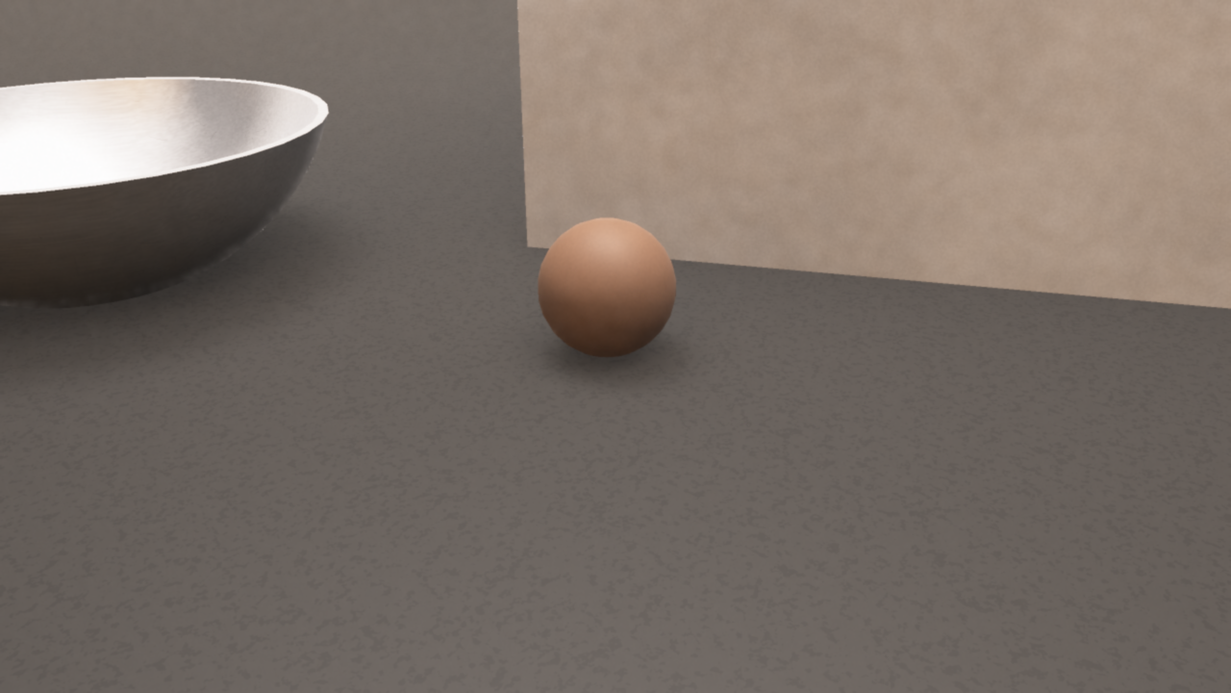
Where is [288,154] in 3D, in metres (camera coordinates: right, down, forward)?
(-0.097, -0.057, 0.296)

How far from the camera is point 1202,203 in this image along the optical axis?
0.289 metres

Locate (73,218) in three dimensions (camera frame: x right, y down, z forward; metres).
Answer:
(-0.138, -0.032, 0.255)

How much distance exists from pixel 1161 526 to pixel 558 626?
0.122 meters

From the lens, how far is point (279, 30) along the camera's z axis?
0.832 meters

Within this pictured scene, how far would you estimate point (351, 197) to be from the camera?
40.3 centimetres

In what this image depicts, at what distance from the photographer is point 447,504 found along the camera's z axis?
0.679 feet

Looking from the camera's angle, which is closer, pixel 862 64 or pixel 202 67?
pixel 862 64

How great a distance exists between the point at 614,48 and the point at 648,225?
0.191ft

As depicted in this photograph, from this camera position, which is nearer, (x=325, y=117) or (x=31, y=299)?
(x=31, y=299)

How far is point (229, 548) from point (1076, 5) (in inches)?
10.05

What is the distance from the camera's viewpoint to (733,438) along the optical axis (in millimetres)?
231

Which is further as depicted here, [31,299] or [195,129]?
[195,129]

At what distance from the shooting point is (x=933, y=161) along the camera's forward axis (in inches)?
11.94

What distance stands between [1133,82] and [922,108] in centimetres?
5.6

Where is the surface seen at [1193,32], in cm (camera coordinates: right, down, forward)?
(15.7, -8.5, 27.2)

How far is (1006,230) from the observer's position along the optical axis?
30.6 cm

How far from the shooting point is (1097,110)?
286 millimetres

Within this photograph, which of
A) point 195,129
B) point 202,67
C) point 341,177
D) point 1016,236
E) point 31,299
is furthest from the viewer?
point 202,67

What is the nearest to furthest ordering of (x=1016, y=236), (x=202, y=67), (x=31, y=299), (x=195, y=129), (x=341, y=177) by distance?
(x=31, y=299), (x=1016, y=236), (x=195, y=129), (x=341, y=177), (x=202, y=67)

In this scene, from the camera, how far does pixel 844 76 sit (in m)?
0.300

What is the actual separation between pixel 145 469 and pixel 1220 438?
0.796 feet

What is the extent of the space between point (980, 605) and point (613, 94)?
20.1cm
